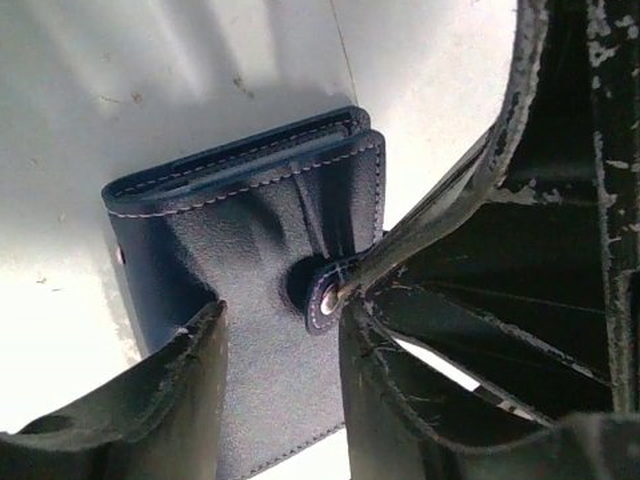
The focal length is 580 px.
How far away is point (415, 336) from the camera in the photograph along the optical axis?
0.151 m

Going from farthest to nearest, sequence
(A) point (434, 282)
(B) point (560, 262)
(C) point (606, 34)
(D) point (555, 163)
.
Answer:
(A) point (434, 282) → (B) point (560, 262) → (D) point (555, 163) → (C) point (606, 34)

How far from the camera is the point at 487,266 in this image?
0.122 m

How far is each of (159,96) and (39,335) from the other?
6.8 cm

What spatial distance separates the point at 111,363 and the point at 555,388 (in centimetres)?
11.4

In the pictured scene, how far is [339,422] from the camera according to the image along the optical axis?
0.208 meters

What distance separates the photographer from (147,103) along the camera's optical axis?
0.429ft

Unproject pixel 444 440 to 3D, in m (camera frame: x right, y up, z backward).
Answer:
(0.013, -0.022, -0.062)

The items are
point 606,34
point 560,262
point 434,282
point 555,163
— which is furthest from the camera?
point 434,282

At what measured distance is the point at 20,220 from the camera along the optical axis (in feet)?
0.417

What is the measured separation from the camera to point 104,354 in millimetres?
155

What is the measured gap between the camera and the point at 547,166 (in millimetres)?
89

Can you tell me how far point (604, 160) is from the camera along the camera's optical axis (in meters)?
0.076

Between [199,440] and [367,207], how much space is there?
0.275 ft

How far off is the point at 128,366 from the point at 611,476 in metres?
0.148

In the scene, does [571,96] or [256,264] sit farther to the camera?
[256,264]

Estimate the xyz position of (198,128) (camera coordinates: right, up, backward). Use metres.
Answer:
(-0.030, 0.027, -0.140)

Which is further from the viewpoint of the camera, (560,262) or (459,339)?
(459,339)

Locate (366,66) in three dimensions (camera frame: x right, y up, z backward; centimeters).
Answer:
(1.2, 4.8, -15.9)

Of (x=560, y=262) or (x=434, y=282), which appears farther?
(x=434, y=282)

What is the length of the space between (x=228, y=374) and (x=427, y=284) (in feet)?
0.215

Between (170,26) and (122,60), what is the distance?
1.3 cm

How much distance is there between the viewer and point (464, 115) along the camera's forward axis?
0.187m
